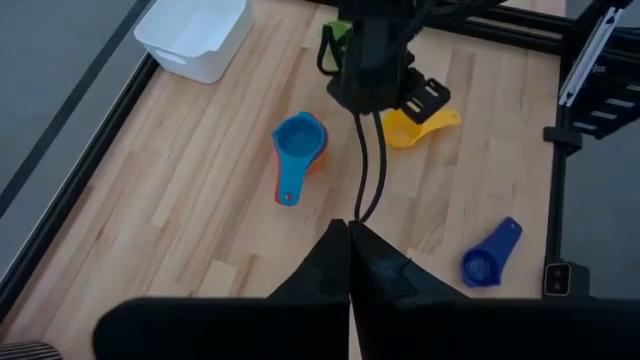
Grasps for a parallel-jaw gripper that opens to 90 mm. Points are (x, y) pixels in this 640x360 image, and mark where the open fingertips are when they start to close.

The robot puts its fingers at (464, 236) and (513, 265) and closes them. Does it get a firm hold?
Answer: Yes

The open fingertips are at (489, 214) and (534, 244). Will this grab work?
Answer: No

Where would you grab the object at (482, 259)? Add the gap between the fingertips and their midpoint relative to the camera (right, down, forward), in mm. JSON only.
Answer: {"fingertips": [[466, 238], [508, 265]], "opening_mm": 68, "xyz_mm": [244, 102, 475]}

